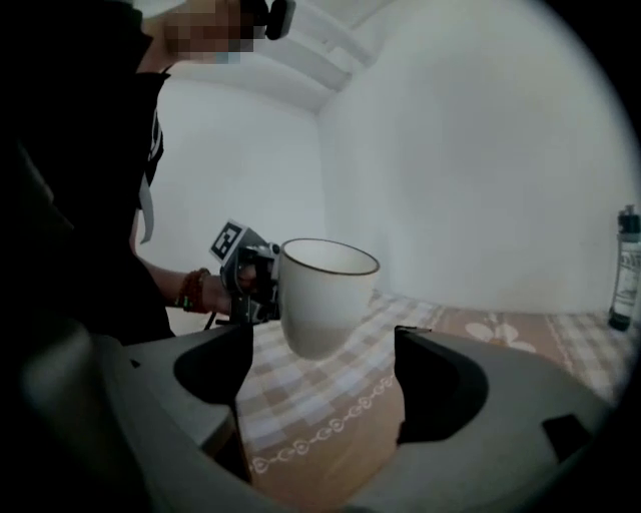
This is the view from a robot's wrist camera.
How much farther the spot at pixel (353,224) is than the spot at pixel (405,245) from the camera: 0.184m.
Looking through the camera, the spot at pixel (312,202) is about 0.777m away.
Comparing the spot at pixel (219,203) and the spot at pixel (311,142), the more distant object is the spot at pixel (311,142).
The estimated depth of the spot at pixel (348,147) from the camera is 0.643m.
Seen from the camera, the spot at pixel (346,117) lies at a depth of 0.618m.
